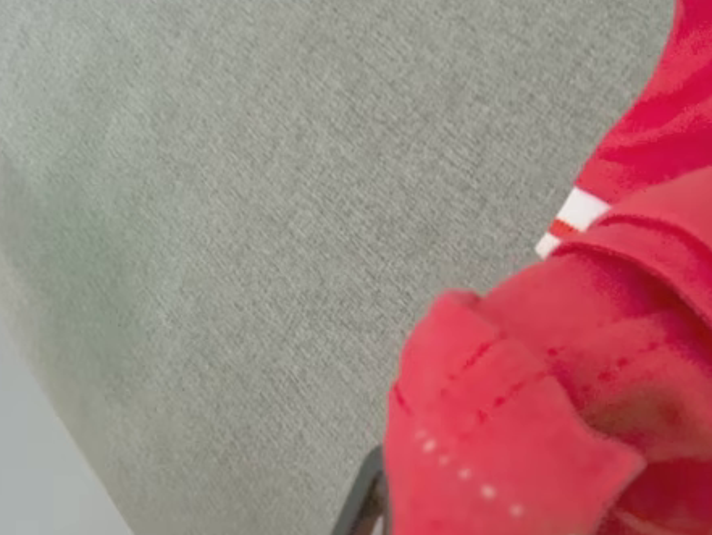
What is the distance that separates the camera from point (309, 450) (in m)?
0.243

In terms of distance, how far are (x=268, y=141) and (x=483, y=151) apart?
8.2cm

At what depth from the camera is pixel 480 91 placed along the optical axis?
0.718 feet

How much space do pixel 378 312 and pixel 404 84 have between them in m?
0.067

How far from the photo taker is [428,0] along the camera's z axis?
0.234m

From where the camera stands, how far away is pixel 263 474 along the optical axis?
255 millimetres

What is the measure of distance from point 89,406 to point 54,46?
160mm

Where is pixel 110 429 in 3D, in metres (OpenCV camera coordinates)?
(-0.096, 0.064, 0.313)

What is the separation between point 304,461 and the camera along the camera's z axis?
244 mm

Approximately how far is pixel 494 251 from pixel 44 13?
0.264 m

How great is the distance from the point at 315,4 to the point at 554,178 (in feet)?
0.355

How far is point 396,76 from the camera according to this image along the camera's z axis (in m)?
0.237

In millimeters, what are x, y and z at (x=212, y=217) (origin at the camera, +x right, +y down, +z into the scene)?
(-49, -17, 279)

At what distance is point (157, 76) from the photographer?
12.20 inches

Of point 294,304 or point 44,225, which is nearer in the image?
point 294,304

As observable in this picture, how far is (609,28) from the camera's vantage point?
20.0cm

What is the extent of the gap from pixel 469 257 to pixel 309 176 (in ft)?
0.216

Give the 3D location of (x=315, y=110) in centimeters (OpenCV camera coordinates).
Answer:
(-1.2, -4.9, 25.4)

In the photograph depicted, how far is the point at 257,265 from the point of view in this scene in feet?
0.862
